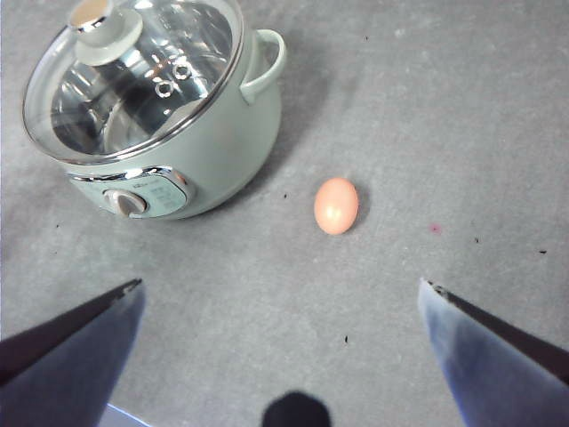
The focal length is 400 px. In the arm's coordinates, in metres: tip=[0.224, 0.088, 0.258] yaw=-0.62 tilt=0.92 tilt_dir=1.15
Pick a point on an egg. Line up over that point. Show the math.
Egg: at (337, 205)
Going straight down, the gripper lands at: (360, 383)
Gap right in the picture ≈ -0.005 m
Gap up in the picture ≈ 0.149 m
Picture right, in the arm's axes = (cos(yaw), sin(yaw)) = (cos(-0.62), sin(-0.62)) = (0.814, -0.581)
Picture up, in the arm's axes = (-sin(yaw), cos(yaw)) = (0.581, 0.814)
Move = gap right × picture right + gap up × picture up = -0.005 × (0.814, -0.581) + 0.149 × (0.581, 0.814) = (0.082, 0.124) m
Target = tip + move = (0.224, 0.088) + (0.082, 0.124) = (0.306, 0.212) m
Length of the move = √(0.082² + 0.124²) = 0.149 m
Lined up before the move (within 0.02 m)? 0.149 ≥ 0.02, so no
